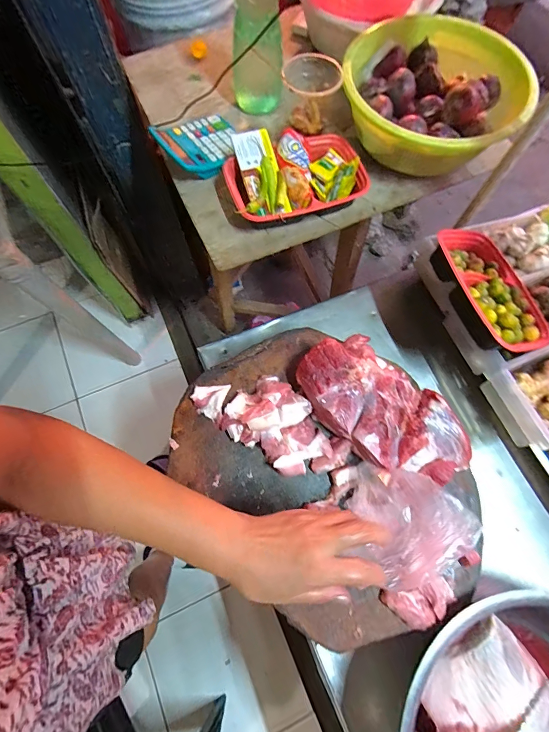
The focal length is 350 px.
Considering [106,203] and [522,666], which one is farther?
[106,203]

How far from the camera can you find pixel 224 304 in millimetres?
1179

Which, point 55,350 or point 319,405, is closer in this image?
point 319,405

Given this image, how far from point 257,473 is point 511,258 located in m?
0.615

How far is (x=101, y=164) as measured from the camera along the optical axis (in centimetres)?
88.4

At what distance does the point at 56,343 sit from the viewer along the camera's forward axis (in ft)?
4.285

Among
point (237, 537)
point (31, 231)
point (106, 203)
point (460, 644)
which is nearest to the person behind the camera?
point (237, 537)

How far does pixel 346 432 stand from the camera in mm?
480

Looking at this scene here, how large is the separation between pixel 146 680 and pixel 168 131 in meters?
1.357

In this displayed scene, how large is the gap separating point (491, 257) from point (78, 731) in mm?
873

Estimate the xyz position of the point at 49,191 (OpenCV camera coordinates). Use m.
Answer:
(-0.496, -0.384, 0.772)

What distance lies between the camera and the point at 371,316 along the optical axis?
692 millimetres

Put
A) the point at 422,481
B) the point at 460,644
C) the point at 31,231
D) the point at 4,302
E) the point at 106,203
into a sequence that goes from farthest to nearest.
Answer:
1. the point at 4,302
2. the point at 31,231
3. the point at 106,203
4. the point at 460,644
5. the point at 422,481

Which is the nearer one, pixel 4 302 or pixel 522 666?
pixel 522 666

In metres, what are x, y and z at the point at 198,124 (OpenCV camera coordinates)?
(-0.136, -0.431, 0.626)

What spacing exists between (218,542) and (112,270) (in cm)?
100.4

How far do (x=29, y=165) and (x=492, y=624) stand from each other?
1095mm

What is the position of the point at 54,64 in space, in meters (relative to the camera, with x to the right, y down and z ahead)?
(-0.405, -0.554, 0.645)

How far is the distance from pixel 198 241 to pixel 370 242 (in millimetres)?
791

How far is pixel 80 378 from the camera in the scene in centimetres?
129.2

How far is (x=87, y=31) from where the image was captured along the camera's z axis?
2.030 ft

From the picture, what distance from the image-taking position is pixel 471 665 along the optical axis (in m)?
0.452

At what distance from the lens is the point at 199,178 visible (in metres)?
0.598
